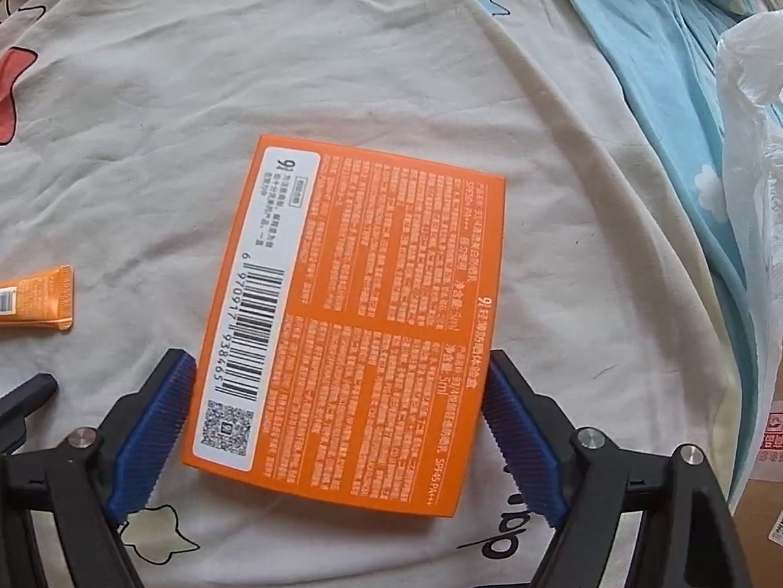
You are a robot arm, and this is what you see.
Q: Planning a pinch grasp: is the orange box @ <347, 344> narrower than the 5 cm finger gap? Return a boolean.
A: False
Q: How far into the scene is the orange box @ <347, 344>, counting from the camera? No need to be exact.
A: 0.10 m.
